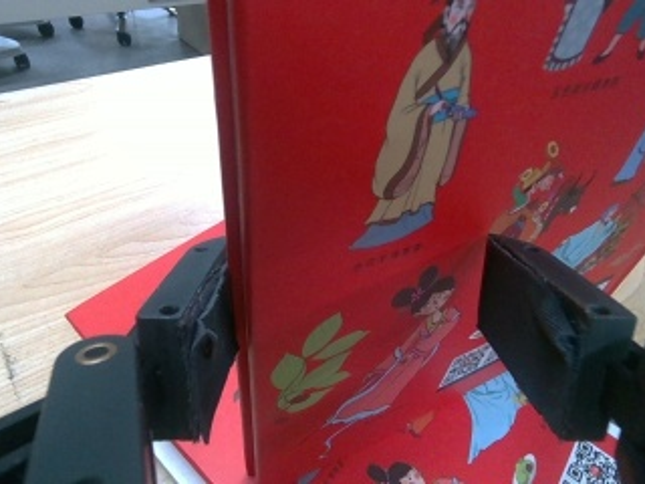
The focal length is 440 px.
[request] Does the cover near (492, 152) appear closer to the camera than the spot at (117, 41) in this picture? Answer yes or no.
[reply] yes
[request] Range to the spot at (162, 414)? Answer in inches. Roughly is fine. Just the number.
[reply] 3
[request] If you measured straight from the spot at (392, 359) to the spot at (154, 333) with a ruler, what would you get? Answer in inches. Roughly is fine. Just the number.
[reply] 3
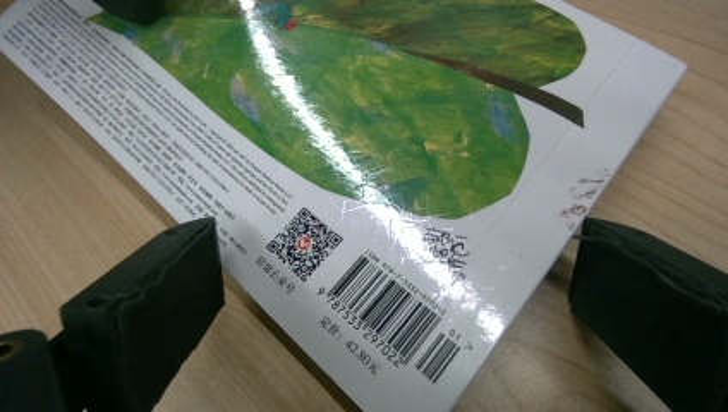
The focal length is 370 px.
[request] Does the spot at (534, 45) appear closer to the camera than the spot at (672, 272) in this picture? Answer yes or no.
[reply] no
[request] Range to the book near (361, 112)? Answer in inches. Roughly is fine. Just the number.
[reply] 4
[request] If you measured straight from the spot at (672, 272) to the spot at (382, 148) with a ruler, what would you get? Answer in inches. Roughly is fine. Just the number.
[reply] 3
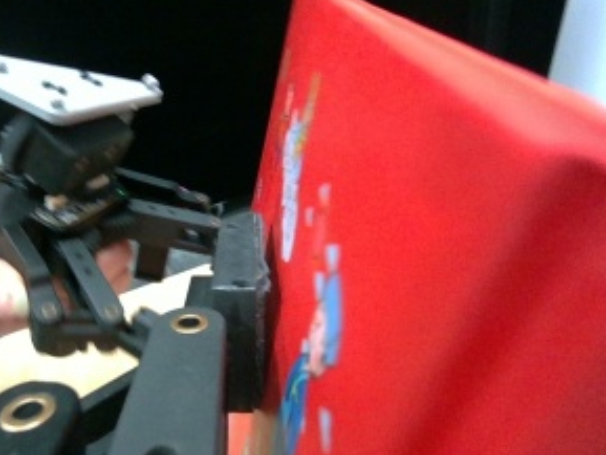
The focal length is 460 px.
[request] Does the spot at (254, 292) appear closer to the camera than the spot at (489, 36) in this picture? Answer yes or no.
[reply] yes
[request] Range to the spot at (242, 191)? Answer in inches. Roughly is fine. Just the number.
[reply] 60
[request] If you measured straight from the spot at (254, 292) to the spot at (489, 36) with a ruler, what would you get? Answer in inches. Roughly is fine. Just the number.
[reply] 58
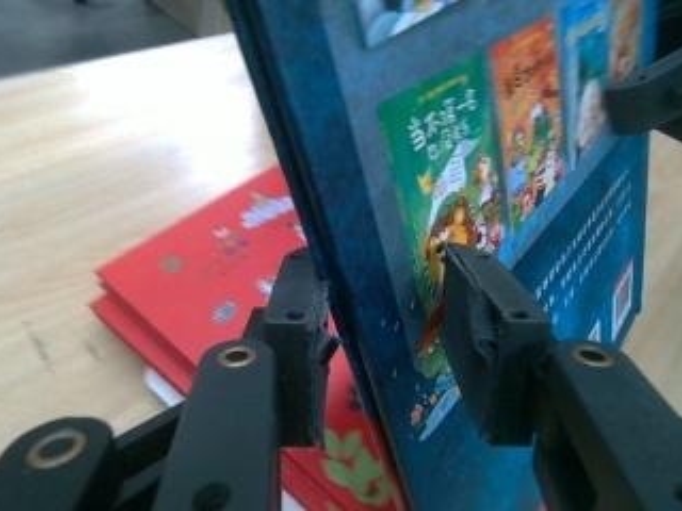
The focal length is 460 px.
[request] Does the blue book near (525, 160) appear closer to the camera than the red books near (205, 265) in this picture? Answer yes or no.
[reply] yes
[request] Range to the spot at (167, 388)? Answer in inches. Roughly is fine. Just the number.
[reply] 9
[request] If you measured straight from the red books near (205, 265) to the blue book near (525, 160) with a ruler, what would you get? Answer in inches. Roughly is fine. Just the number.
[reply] 7
